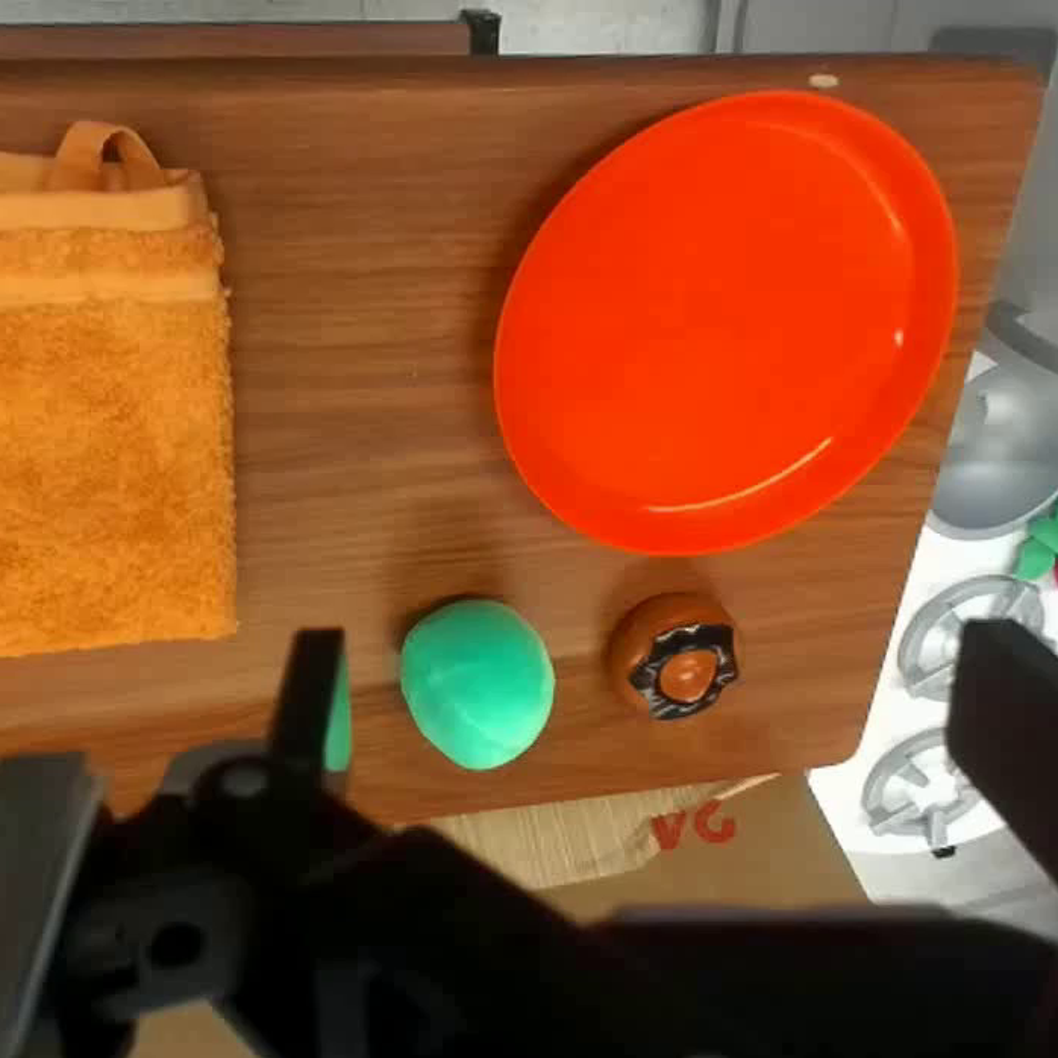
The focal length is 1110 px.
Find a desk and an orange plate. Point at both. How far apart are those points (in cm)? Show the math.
Desk: at (364, 335), depth ≈ 41.2 cm
Orange plate: at (726, 319), depth ≈ 43.9 cm
Gap across the image ≈ 14.1 cm
Depth gap = 43.9 − 41.2 = 2.7 cm
Straight-line distance = √(gap across the image² + depth gap²) = √(14.1² + 2.7²) = 14.4 cm
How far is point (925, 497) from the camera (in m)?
0.517
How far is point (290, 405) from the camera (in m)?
0.421
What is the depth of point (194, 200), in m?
0.348
